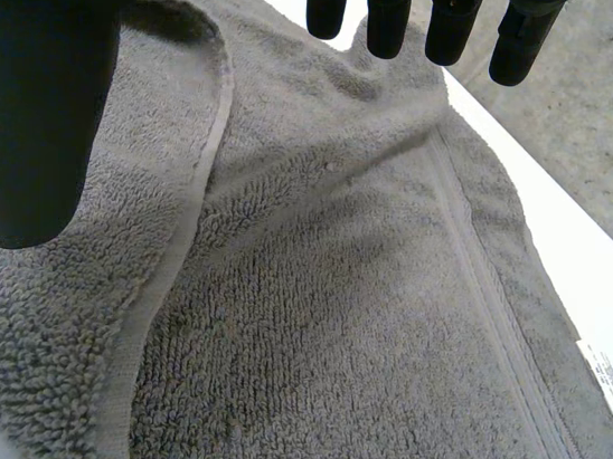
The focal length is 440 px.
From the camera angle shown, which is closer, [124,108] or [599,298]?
[124,108]

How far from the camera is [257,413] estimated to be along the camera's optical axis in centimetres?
14.8

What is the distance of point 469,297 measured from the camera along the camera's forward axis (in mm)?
250

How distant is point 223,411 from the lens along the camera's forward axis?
5.63 inches

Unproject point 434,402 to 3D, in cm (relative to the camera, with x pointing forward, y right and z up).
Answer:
(19.0, 5.5, -7.4)

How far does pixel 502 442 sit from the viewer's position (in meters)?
0.197

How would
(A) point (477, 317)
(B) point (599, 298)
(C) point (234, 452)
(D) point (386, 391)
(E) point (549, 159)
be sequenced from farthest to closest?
1. (E) point (549, 159)
2. (B) point (599, 298)
3. (A) point (477, 317)
4. (D) point (386, 391)
5. (C) point (234, 452)

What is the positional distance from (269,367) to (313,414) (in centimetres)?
2.3

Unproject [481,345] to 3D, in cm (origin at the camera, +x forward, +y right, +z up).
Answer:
(23.0, 9.1, -6.0)

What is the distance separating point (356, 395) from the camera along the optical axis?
17.1cm

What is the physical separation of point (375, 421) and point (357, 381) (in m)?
0.016

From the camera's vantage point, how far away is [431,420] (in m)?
0.183

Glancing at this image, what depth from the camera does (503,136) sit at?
56.6 centimetres

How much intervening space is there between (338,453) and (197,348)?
6.1cm

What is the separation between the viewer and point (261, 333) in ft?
0.550

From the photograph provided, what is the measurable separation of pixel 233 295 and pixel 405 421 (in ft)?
0.276

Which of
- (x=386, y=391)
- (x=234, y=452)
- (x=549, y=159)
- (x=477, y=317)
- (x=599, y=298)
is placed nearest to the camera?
(x=234, y=452)

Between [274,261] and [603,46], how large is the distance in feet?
1.722

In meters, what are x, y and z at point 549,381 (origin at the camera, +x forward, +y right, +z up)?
(0.238, 0.130, -0.081)

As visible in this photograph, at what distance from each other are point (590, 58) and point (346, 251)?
1.582ft

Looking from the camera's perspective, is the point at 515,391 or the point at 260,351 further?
the point at 515,391

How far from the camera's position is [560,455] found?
21.3cm

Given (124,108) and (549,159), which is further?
(549,159)
